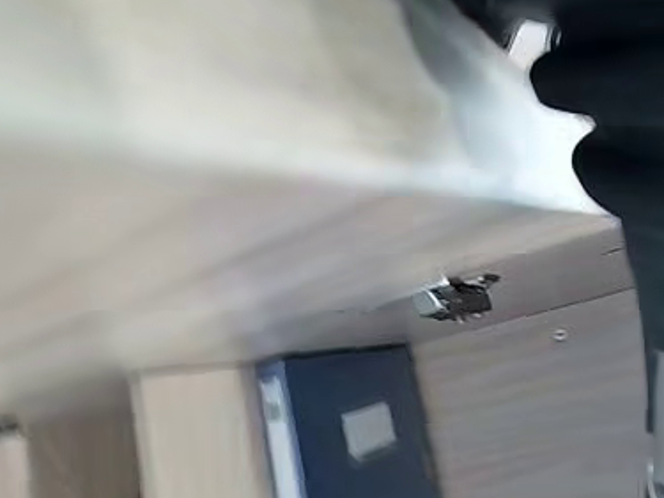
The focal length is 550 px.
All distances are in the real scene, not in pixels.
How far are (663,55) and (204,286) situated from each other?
7.7cm

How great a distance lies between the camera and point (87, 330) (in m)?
0.111

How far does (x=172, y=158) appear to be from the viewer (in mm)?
73

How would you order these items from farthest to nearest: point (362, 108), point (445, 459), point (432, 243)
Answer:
point (445, 459) → point (432, 243) → point (362, 108)

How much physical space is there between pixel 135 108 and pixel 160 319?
0.053m

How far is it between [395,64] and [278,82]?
21mm

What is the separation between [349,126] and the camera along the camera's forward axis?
0.304 ft

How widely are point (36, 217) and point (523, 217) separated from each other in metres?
0.073

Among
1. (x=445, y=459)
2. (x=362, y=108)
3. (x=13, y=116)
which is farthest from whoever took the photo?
(x=445, y=459)

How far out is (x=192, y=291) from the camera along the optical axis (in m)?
0.102

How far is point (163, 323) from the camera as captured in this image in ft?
0.370

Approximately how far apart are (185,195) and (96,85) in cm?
2.3

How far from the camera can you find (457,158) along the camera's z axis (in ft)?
0.257

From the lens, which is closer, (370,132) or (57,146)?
(57,146)

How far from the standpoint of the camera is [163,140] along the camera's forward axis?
2.76 inches

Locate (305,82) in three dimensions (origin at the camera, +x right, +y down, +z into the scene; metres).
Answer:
(-0.004, -0.025, 0.090)

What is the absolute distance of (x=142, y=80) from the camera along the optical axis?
0.065m

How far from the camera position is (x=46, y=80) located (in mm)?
56

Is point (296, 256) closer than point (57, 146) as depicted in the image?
No

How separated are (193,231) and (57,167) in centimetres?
3.0

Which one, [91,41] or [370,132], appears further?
[370,132]

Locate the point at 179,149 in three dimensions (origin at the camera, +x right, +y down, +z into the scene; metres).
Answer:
(-0.018, -0.011, 0.072)

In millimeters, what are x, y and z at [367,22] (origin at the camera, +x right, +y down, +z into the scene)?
(5, -28, 72)
